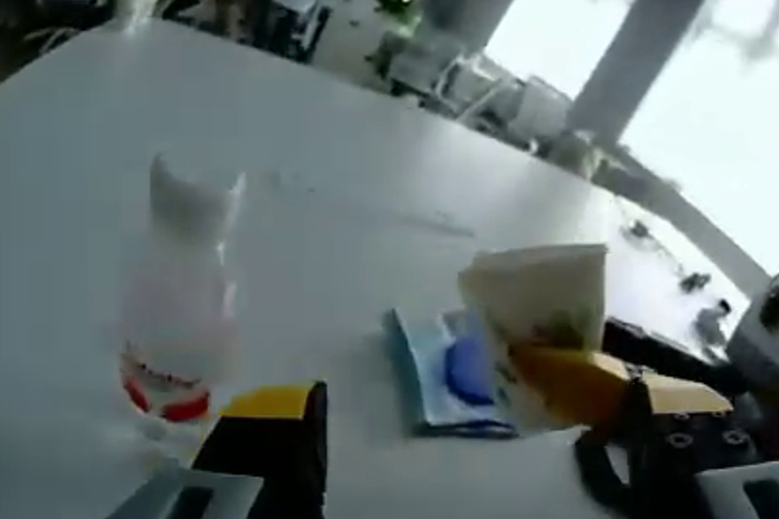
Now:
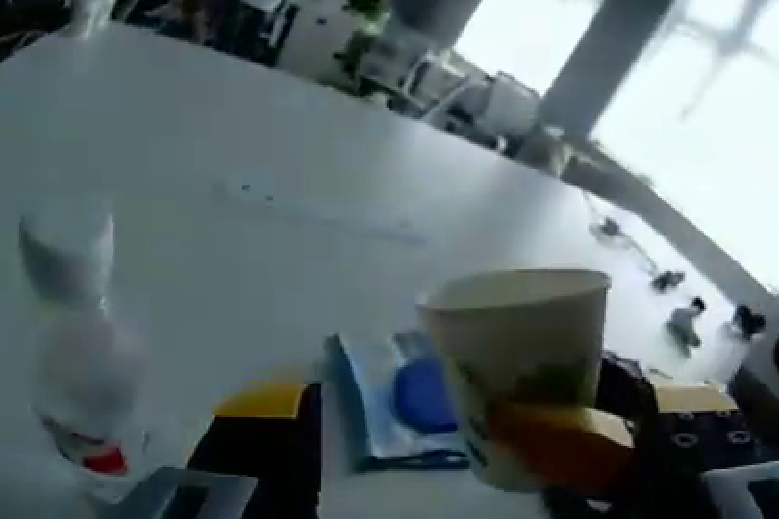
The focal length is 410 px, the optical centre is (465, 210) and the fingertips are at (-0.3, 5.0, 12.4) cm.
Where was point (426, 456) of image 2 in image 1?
[471, 425]
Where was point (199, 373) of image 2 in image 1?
[259, 344]
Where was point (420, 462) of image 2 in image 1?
[467, 430]
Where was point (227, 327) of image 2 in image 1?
[286, 302]
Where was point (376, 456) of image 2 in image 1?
[429, 422]
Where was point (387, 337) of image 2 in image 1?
[436, 317]
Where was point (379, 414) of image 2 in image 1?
[432, 383]
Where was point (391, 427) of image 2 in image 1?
[442, 396]
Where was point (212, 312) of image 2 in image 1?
[270, 288]
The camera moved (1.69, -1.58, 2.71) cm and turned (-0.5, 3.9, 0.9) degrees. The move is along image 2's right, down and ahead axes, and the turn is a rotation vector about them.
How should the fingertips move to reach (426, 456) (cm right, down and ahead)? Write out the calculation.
Same point in image 1: (471, 425)
Lens distortion: too large to triangulate
Depth ≈ 25.9 cm
Right of the camera ≈ -2.9 cm
Down from the camera ≈ 17.9 cm
Offset = (right, down, depth) − fingertips = (-2.9, 17.9, 25.9) − (-0.3, 5.0, 12.4) = (-2.6, 12.9, 13.5) cm
Is that point where the fingertips would close? no
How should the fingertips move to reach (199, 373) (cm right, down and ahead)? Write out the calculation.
Same point in image 1: (259, 344)
Lens distortion: too large to triangulate
Depth ≈ 22.0 cm
Right of the camera ≈ -18.2 cm
Down from the camera ≈ 11.2 cm
Offset = (right, down, depth) − fingertips = (-18.2, 11.2, 22.0) − (-0.3, 5.0, 12.4) = (-17.9, 6.2, 9.6) cm
Is that point where the fingertips would close? no
